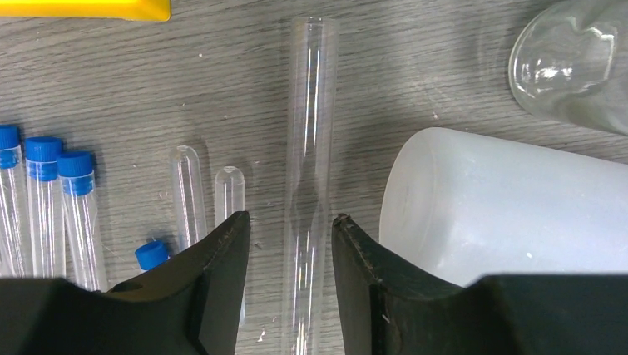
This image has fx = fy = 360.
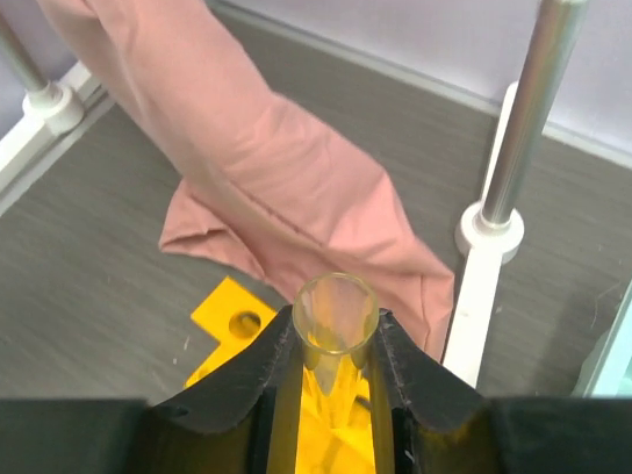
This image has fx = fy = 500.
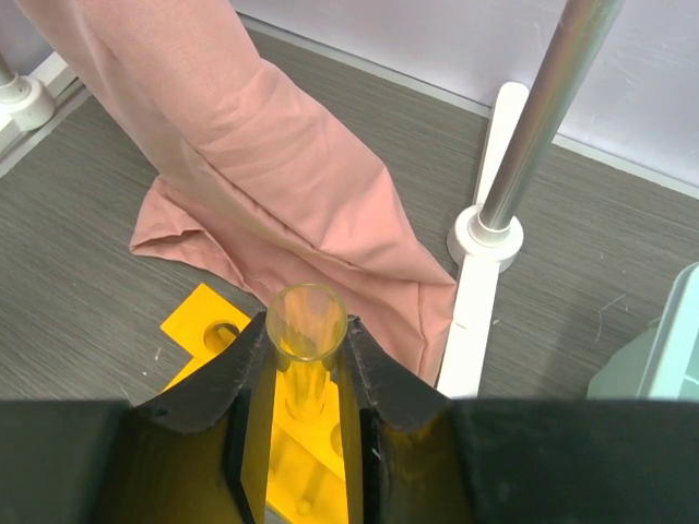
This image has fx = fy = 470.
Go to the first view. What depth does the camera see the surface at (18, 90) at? 14.3 cm from the camera.
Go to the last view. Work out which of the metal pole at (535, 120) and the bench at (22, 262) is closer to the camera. The metal pole sits closer.
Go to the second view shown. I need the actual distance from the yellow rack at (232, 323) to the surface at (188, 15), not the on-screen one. Around 20.5 cm.
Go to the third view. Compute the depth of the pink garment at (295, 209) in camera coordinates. Approximately 22.7 cm.
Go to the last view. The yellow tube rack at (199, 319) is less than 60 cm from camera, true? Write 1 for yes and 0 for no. 1
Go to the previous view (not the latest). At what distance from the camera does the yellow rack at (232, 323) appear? I'd estimate 34.7 cm.
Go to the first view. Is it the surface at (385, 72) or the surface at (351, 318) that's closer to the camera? Pretty sure it's the surface at (351, 318).
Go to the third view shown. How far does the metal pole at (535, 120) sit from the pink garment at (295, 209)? approx 15.8 cm
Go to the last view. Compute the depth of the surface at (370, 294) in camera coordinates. Approximately 33.8 cm.
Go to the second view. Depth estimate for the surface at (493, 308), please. Its depth is about 43.0 cm.
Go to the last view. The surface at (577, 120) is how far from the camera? I'd estimate 49.4 cm.
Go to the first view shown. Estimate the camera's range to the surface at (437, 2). Close to 14.0 cm.
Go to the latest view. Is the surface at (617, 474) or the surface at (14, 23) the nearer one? The surface at (617, 474), by the look of it.
